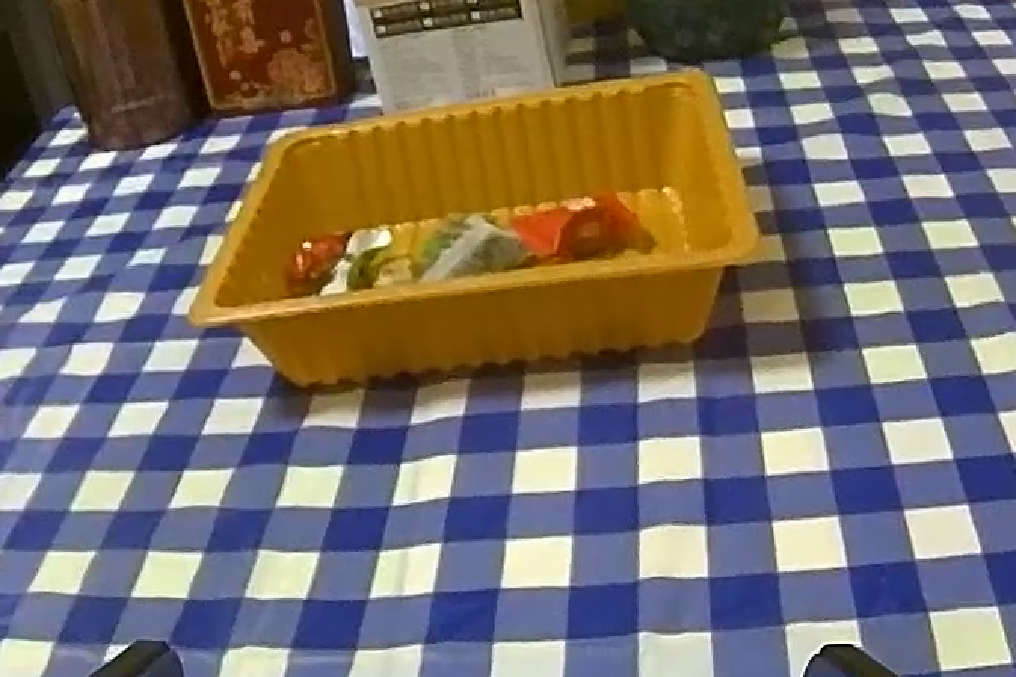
<question>Measure the width of the orange plastic tray near (651, 144) from the image. (in millimetres) Leave out the unit.</question>
<answer>277</answer>
<question>I'd like the distance from the camera to the orange plastic tray near (651, 144). (in millimetres) Leave out the unit.</question>
<answer>674</answer>
<question>I'm wondering how far the checked cloth-like table cover near (1012, 423) is from the red snack near (325, 253). (in millimetres) Leave out the unit.</question>
<answer>376</answer>
